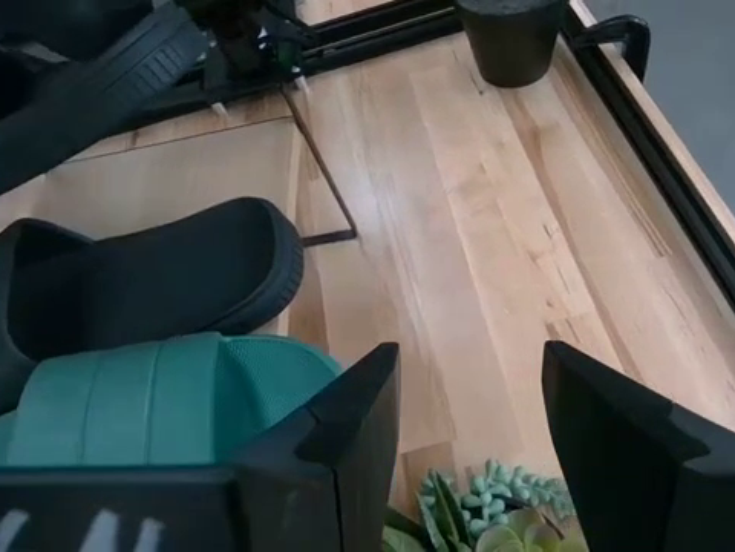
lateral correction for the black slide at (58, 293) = left
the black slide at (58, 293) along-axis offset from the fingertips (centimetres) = 15.7
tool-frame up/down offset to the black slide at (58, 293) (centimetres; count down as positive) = 4.9
